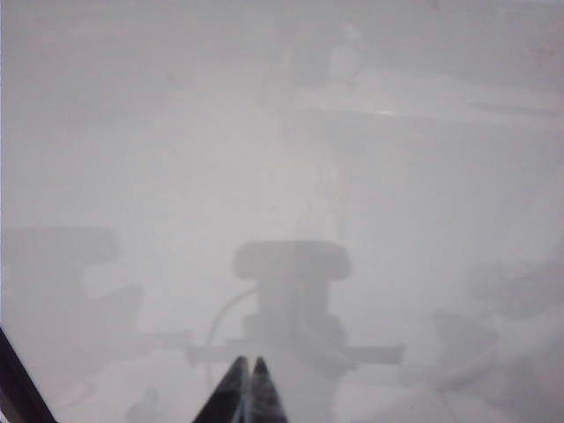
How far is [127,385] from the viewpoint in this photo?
30.4cm

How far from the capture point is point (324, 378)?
0.303 m

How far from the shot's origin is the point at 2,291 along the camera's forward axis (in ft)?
0.915

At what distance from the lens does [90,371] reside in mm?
300

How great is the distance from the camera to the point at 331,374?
30.2 centimetres

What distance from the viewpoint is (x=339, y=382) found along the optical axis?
0.997 feet

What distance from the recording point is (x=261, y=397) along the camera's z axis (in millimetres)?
81

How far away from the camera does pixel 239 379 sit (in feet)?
0.287

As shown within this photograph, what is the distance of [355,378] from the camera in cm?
30.4
